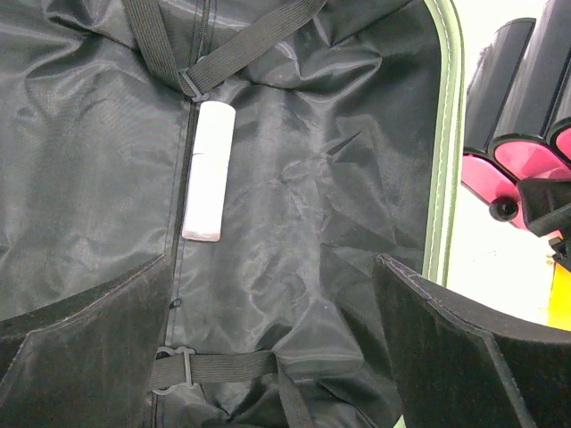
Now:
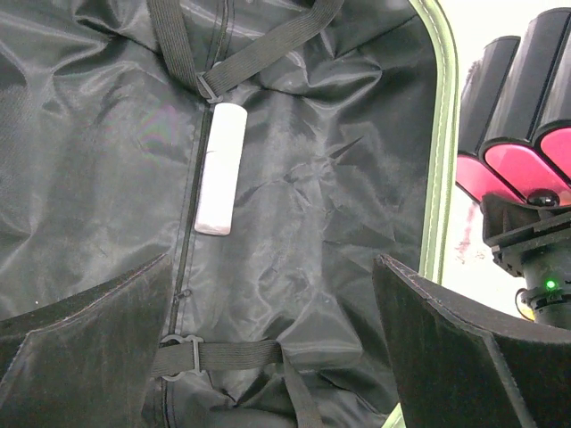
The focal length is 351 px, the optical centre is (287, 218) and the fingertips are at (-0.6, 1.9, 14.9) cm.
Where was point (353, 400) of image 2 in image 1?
[352, 414]
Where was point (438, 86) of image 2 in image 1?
[442, 74]
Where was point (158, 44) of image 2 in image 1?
[135, 40]
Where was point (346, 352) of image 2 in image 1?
[346, 361]
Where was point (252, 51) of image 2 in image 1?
[237, 43]
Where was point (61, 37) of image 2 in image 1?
[31, 37]
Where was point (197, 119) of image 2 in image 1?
[182, 119]
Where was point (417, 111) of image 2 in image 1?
[419, 103]
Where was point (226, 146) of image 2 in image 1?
[214, 146]
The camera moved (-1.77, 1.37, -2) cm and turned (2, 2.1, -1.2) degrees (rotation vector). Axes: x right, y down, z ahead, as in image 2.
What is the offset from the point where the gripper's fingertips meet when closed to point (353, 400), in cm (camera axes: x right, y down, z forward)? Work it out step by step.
Same point in image 1: (352, 414)
Lens distortion: small
Corrected for the turn = (352, 414) rotated by (-2, -2.1, 1.2) degrees = (336, 430)
Shift in y = 430 - 400 = 30 px
Pixels from centre = 430 - 218 = 212 px
Depth = (focal length * move down - pixels from centre * move ahead) / shift = (351 * 1.37 - 212 * (-2)) / 30 = (480.87 - (-424)) / 30 = 904.87 / 30 = 30.2 cm
Right of the camera ≈ 5.7 cm
Down from the camera ≈ 15.9 cm
From the fingertips = (right, down, depth) - fingertips = (5.7, 15.9, 30.2) - (-0.6, 1.9, 14.9) = (6.3, 14.0, 15.3) cm
Is that point where the fingertips would close? no
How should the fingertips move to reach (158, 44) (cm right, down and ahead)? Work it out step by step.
Same point in image 1: (135, 40)
Lens distortion: small
Corrected for the turn = (135, 40) rotated by (-2, -2.1, 1.2) degrees = (126, 49)
Shift in x = 126 - 158 = -32 px
Pixels from centre = 126 - 287 = -161 px
Depth = (focal length * move right - pixels from centre * move ahead) / shift = (351 * (-1.77) - (-161) * (-2)) / (-32) = (-621.27 - 322) / (-32) = -943.27 / (-32) = 29.5 cm
Right of the camera ≈ -11.0 cm
Down from the camera ≈ -14.8 cm
From the fingertips = (right, down, depth) - fingertips = (-11.0, -14.8, 29.5) - (-0.6, 1.9, 14.9) = (-10.4, -16.7, 14.6) cm
Is that point where the fingertips would close? no
